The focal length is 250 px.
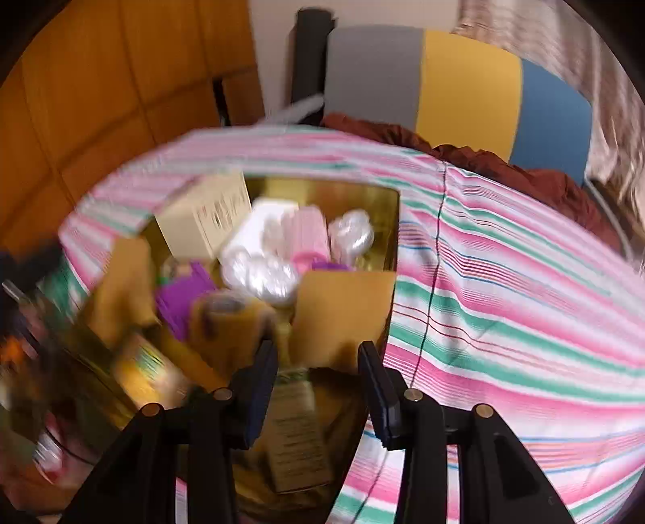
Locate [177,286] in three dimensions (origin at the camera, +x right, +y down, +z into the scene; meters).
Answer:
(-0.116, 0.005, 0.184)

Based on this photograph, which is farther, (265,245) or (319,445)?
(265,245)

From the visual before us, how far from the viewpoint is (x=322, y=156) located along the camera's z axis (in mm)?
377

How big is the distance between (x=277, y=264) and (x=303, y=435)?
12.8 centimetres

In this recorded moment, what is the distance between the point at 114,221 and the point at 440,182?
0.583 meters

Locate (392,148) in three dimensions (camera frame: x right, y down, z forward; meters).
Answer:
(0.138, -0.240, 0.388)

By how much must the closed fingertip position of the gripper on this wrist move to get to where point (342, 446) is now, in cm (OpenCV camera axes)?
(1.6, 7.4, 0.9)

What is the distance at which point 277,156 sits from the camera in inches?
15.85

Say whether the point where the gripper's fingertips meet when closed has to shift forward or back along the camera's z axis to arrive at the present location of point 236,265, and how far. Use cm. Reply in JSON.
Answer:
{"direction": "forward", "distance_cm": 6.3}

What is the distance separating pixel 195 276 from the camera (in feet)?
0.642

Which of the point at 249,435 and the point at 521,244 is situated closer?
the point at 249,435

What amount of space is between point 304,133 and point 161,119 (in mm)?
684

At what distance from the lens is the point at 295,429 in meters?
0.116

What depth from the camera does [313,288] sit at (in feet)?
0.473

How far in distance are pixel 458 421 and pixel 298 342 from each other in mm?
102

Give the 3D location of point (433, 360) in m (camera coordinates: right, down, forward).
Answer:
(0.090, 0.061, 0.169)

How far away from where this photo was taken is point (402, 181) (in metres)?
0.317

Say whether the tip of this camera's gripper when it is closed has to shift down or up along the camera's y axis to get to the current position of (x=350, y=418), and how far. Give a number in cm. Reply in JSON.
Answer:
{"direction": "down", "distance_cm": 5.9}

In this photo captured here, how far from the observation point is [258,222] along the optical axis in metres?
0.256

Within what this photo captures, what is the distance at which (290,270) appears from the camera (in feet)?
0.641

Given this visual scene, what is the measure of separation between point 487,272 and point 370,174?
0.210 metres

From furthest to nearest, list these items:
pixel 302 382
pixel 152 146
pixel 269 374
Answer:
pixel 152 146
pixel 302 382
pixel 269 374

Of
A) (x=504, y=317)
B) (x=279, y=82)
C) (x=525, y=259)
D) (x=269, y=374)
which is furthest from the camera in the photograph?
(x=279, y=82)

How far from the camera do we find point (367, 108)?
2.501ft

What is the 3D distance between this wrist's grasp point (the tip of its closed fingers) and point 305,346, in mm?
17

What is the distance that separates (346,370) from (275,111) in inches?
59.76

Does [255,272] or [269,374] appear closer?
[269,374]
